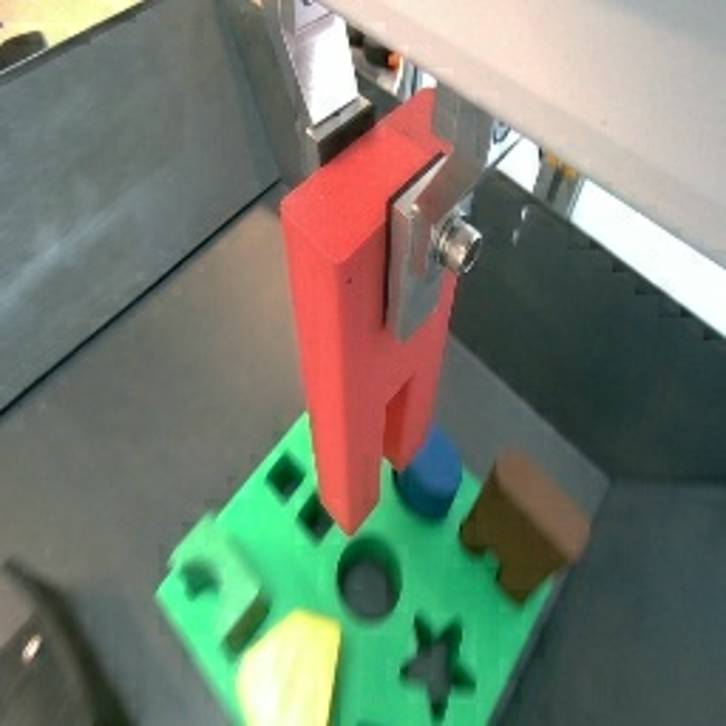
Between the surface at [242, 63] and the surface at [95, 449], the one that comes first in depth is the surface at [95, 449].
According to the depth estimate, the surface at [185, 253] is 55.0 centimeters from the camera.
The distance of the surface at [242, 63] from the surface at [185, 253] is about 20.2 centimeters.
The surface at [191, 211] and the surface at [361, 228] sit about 49.5 centimeters from each other.
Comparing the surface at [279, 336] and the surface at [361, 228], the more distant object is the surface at [279, 336].
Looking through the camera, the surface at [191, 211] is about 55.2 centimeters away.
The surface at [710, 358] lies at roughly 34.5 centimeters from the camera.
